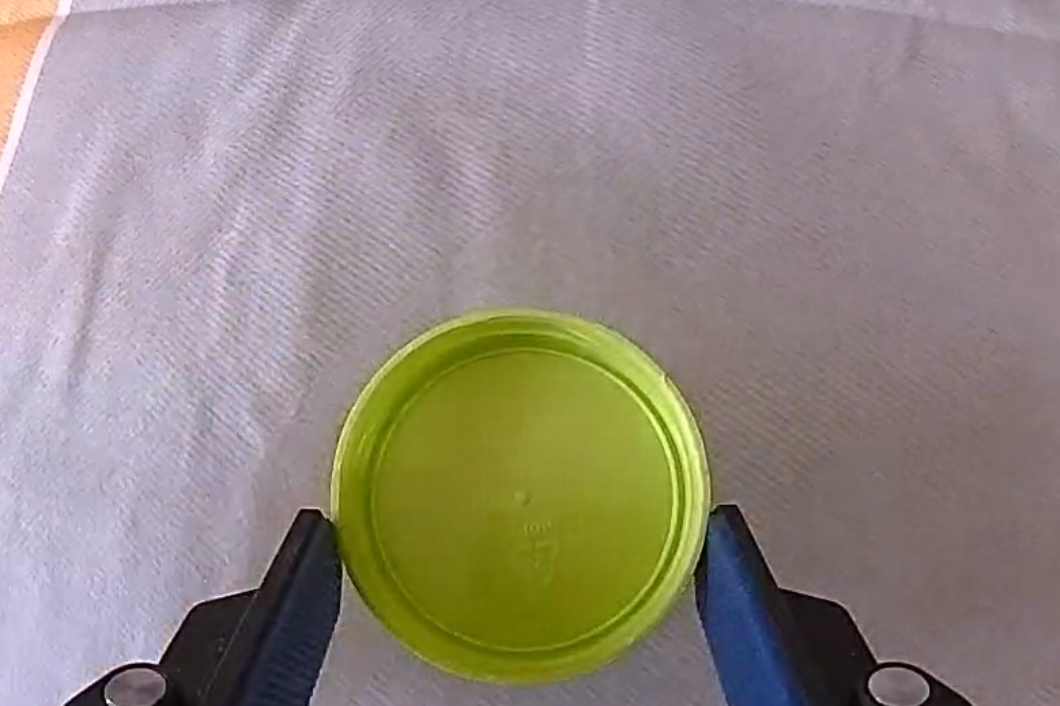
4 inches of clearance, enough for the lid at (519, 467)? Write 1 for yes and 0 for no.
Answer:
1
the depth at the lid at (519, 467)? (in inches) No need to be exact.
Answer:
5 inches
